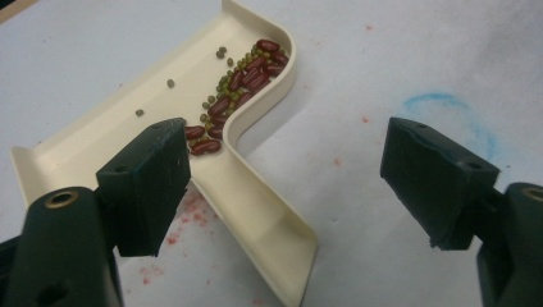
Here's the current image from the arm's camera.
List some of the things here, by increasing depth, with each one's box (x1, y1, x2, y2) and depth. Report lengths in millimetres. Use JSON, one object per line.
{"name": "cream plastic tray", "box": [12, 0, 318, 306], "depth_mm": 129}
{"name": "red kidney bean", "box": [191, 139, 222, 156], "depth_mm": 160}
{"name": "red kidney bean", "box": [207, 127, 223, 139], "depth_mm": 163}
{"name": "red kidney bean", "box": [211, 115, 228, 127], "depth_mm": 165}
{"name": "red kidney bean", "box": [184, 125, 205, 139], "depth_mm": 166}
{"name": "red kidney bean", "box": [207, 96, 231, 118], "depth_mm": 170}
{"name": "red kidney bean", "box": [247, 73, 269, 92], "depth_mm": 172}
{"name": "red kidney bean", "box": [263, 64, 284, 77], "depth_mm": 173}
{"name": "red kidney bean", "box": [242, 68, 261, 86], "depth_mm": 174}
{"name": "red kidney bean", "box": [270, 51, 289, 67], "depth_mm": 175}
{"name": "red kidney bean", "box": [245, 56, 266, 72], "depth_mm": 176}
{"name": "red kidney bean", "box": [229, 70, 243, 91], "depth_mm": 176}
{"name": "red kidney bean", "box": [256, 40, 279, 52], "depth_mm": 178}

